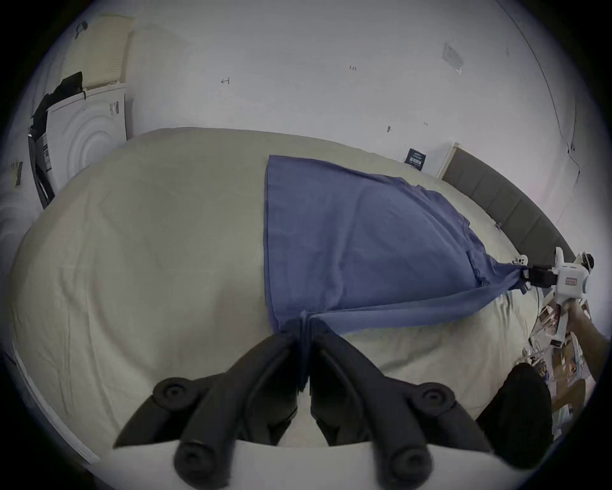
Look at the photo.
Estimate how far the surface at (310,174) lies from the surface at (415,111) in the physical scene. About 1069 mm.
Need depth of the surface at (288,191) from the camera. About 323 mm.
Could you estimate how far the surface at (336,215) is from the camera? About 303 mm.
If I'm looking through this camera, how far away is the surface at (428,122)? About 856 mm.
